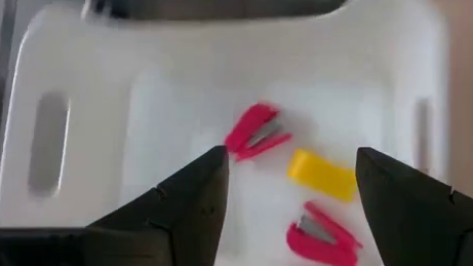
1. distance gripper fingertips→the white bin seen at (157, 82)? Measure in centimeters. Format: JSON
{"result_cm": 14.6}
